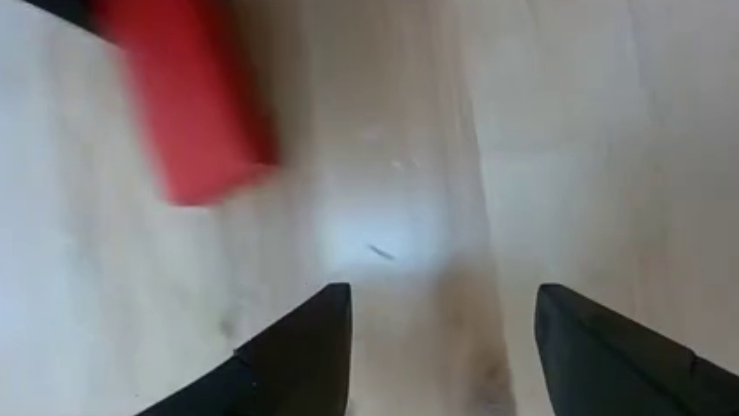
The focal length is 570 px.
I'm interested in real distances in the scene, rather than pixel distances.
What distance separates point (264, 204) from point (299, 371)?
0.097 metres

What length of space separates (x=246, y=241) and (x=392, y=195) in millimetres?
44

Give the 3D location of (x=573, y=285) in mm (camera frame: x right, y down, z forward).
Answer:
(51, 20, 141)

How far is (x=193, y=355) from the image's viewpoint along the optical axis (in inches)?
6.59

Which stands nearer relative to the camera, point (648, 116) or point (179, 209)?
point (648, 116)

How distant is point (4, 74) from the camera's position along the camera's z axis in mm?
188

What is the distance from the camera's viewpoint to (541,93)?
5.68 inches

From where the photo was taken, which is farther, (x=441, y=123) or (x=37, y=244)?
(x=37, y=244)

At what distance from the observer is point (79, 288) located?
0.585 feet

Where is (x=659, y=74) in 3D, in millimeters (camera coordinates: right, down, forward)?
(72, -33, 137)

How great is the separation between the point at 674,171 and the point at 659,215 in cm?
1.1

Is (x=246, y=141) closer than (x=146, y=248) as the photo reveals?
Yes

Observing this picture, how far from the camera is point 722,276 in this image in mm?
132

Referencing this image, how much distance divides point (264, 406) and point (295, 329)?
2.2cm

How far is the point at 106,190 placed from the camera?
0.580 feet

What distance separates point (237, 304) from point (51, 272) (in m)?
0.064

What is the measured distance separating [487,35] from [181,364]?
0.415ft

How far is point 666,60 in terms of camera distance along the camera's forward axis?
0.137 m

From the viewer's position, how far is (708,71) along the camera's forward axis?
0.134 m

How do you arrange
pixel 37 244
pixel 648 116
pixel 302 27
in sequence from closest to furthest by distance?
pixel 648 116
pixel 302 27
pixel 37 244

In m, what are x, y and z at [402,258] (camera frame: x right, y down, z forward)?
(0.009, 0.014, 0.152)

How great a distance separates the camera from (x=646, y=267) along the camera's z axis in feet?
0.447

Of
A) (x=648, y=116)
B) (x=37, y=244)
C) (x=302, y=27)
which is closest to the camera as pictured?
(x=648, y=116)
